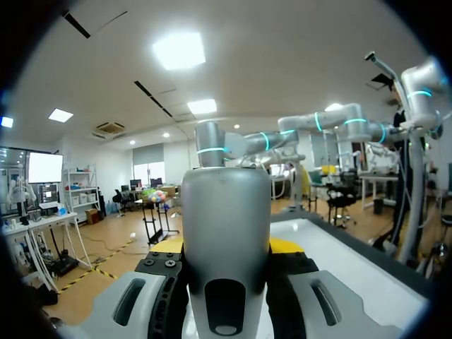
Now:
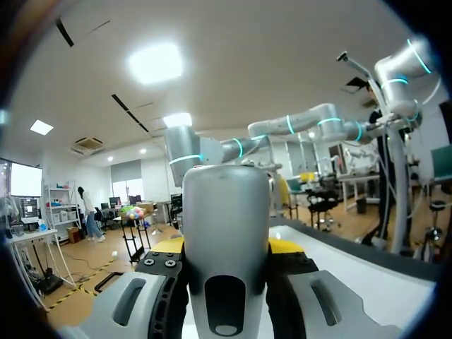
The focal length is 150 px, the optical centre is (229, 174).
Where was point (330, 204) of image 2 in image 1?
[348, 200]
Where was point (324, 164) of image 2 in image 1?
[346, 159]
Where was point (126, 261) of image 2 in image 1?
[144, 243]
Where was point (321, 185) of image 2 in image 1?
[342, 180]
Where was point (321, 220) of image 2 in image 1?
[338, 216]
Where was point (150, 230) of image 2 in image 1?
[170, 213]
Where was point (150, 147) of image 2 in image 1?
[173, 132]
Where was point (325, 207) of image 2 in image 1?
[343, 203]
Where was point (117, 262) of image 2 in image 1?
[135, 243]
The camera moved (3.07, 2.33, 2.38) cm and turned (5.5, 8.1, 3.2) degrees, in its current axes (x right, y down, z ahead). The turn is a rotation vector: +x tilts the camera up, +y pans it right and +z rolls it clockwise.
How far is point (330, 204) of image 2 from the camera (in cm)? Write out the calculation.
Match in image 1: (348, 200)
Lens distortion: too large to triangulate
Depth ≈ 204.6 cm
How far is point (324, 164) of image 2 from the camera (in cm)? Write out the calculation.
Match in image 1: (346, 159)
Lens distortion: too large to triangulate
Depth ≈ 452.1 cm
